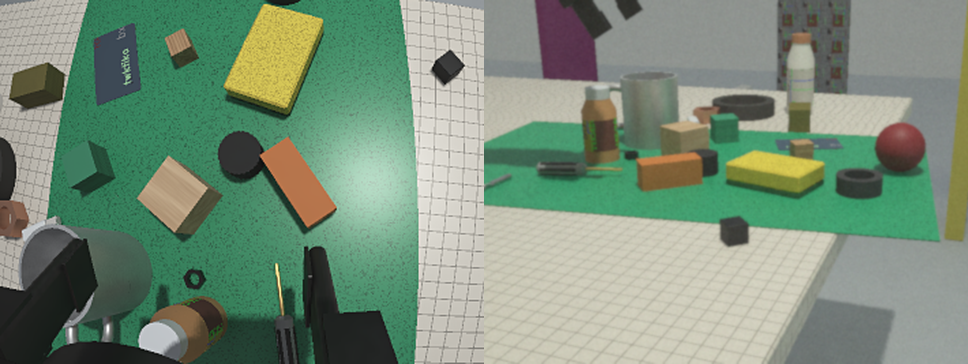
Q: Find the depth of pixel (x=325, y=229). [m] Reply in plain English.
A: The distance from the camera to pixel (x=325, y=229) comes out to 0.308 m.
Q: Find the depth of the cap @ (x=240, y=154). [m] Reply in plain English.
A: The distance from the camera to the cap @ (x=240, y=154) comes out to 0.309 m.
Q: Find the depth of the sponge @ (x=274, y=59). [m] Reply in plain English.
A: The distance from the camera to the sponge @ (x=274, y=59) comes out to 0.315 m.
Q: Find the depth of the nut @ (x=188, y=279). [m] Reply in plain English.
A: The distance from the camera to the nut @ (x=188, y=279) comes out to 0.323 m.
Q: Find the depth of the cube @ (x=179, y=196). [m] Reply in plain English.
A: The distance from the camera to the cube @ (x=179, y=196) comes out to 0.295 m.
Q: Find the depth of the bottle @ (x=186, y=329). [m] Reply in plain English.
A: The distance from the camera to the bottle @ (x=186, y=329) comes out to 0.244 m.
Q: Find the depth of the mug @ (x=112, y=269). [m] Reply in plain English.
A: The mug @ (x=112, y=269) lies at roughly 0.272 m from the camera.
